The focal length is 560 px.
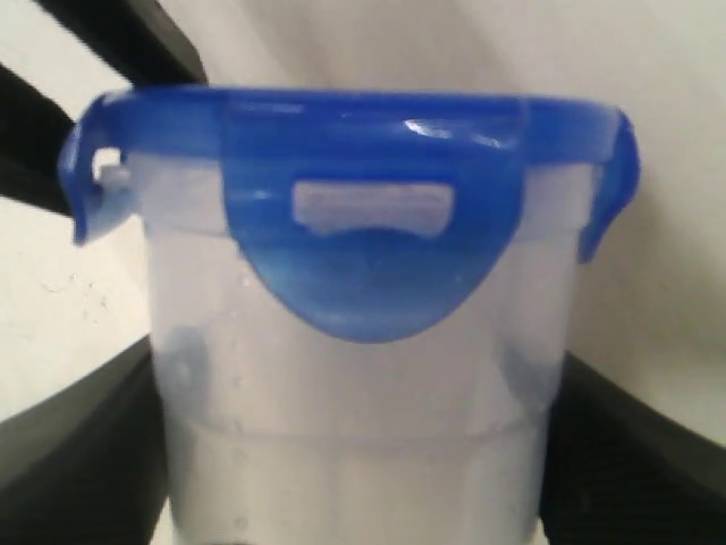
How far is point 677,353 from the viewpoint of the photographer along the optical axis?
13.7 centimetres

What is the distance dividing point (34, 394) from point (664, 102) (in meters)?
0.242

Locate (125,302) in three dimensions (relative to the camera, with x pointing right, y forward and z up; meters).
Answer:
(-0.085, 0.202, -0.020)

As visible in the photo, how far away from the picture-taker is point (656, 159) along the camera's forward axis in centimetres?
13.4

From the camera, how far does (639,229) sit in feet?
0.447

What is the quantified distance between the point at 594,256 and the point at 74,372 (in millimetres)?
190

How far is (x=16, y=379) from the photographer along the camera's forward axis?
230 millimetres

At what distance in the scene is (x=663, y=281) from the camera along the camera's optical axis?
0.446 feet

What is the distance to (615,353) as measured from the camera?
0.464 feet

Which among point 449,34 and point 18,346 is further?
point 18,346

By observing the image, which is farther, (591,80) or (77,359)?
(77,359)

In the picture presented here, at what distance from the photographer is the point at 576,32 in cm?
13.7

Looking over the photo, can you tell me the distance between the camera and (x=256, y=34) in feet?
0.558

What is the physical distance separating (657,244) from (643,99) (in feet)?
0.114

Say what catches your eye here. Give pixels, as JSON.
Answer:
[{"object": "blue lid", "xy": [374, 148]}, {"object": "clear container", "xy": [363, 396]}]

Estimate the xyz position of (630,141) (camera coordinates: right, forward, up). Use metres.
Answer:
(0.063, 0.131, 0.025)

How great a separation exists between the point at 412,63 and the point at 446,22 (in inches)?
0.52
